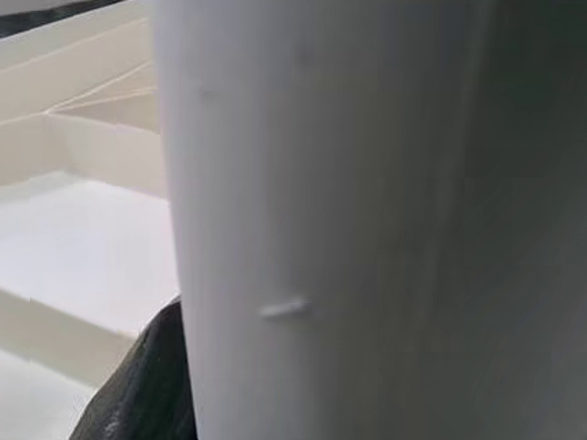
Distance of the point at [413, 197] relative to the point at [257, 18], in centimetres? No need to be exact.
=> 2 cm
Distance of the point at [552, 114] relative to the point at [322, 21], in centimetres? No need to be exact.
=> 2 cm
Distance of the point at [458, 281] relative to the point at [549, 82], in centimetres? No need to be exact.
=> 2 cm
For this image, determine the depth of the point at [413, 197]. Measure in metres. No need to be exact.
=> 0.04 m
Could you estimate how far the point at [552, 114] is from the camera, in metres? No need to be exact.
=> 0.04 m
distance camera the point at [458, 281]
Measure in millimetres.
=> 48 mm
